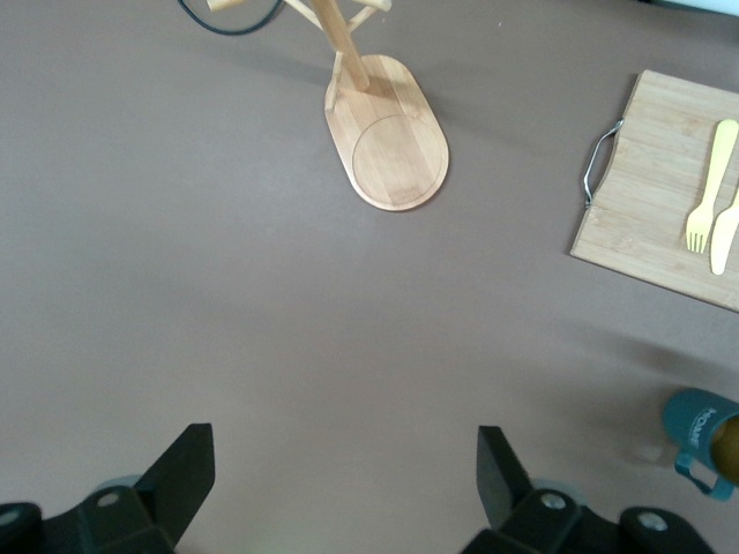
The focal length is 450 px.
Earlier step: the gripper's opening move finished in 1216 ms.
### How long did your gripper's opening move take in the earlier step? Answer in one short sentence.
The opening move took 1216 ms.

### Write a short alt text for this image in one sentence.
A robot gripper hovers over a grey surface with a wooden stand, a cutting board holding cutlery, and a blue mug.

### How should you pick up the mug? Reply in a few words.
By its handle, keeping it upright.

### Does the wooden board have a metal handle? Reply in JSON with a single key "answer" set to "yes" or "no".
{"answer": "yes"}

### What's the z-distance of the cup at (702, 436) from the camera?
The camera depth at the cup at (702, 436) is 18.4 inches.

